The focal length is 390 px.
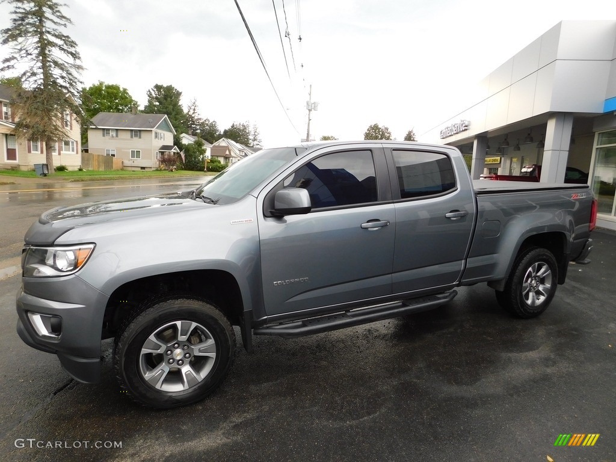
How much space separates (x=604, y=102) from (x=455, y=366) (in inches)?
462

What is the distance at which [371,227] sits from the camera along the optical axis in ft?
11.0

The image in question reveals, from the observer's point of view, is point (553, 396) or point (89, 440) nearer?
point (89, 440)

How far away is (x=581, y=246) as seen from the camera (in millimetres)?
4824

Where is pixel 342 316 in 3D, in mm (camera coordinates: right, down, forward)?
(296, 730, 3383)

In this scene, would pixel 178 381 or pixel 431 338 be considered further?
pixel 431 338

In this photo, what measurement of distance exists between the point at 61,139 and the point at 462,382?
3523 cm

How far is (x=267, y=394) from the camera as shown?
307 cm

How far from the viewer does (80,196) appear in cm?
1616

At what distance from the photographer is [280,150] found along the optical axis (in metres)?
3.72

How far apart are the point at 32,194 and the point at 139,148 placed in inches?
1593

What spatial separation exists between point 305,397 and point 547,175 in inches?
491

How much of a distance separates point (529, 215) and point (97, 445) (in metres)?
4.43

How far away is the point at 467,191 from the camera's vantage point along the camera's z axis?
3977 mm

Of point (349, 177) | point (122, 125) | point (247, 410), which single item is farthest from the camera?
point (122, 125)

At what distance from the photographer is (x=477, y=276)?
13.6ft

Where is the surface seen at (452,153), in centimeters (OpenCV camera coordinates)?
(152, -81, 414)

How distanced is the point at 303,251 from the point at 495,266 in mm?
2331

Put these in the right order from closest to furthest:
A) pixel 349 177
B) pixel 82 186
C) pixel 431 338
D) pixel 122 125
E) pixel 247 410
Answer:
pixel 247 410 → pixel 349 177 → pixel 431 338 → pixel 82 186 → pixel 122 125

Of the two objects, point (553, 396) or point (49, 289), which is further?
point (553, 396)

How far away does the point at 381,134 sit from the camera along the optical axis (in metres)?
50.6

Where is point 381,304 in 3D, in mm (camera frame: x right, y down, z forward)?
(669, 669, 3615)

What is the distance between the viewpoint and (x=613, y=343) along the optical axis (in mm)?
4105
